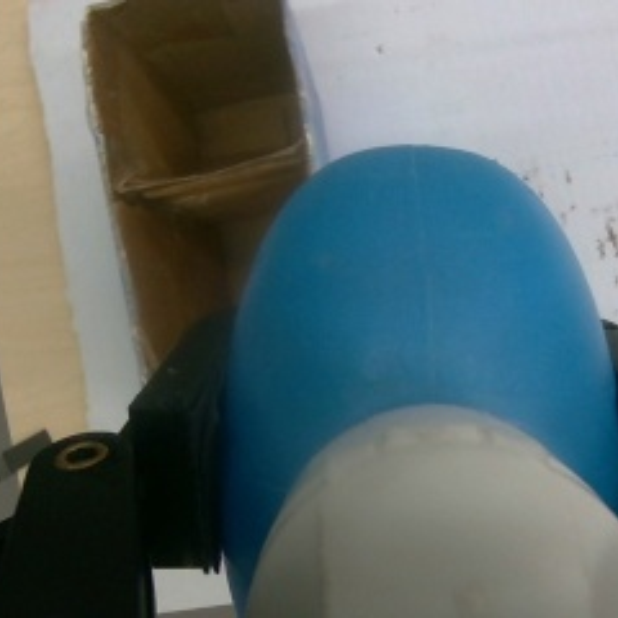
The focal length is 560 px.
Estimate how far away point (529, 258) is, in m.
0.08
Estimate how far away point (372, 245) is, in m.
0.08
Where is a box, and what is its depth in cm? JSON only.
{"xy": [204, 104], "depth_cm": 41.8}
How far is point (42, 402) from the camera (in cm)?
47.2
